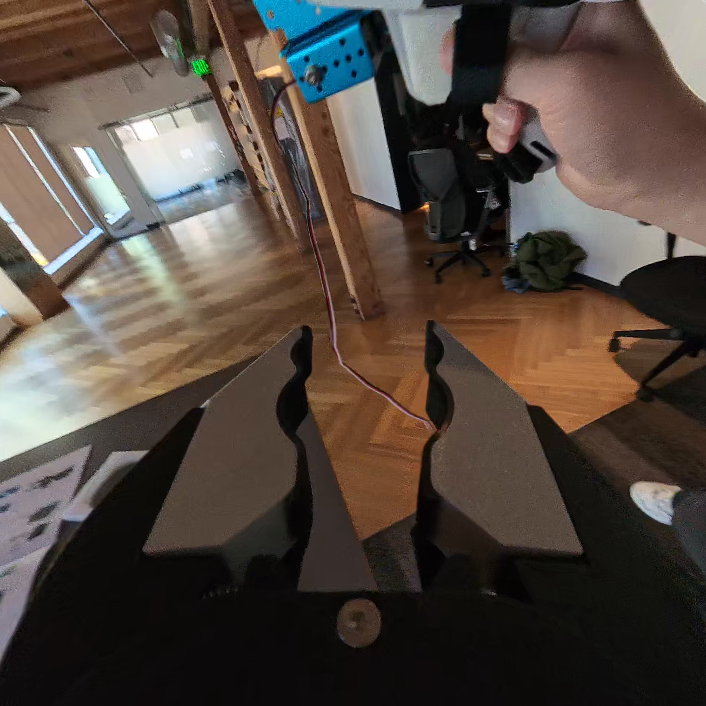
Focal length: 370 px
How far does pixel (x=362, y=261) lie from the point of view of this shot?
Answer: Somewhere near 275.5 cm.
Guess how far pixel (x=4, y=495) is from the lens.
Answer: 66.0 cm from the camera.
Camera distance of pixel (x=286, y=11)?
Answer: 19.3 cm, roughly.
How much is the distance from pixel (x=484, y=318) to pixel (x=293, y=367)?
Answer: That's roughly 262.2 cm.
When you look at this picture and think about how far things are from the camera, which would you say is nearer, pixel (x=476, y=123) or pixel (x=169, y=525)?
Answer: pixel (x=169, y=525)
Who's farther from the camera here, pixel (x=484, y=318) or pixel (x=293, y=367)?
Answer: The more distant is pixel (x=484, y=318).
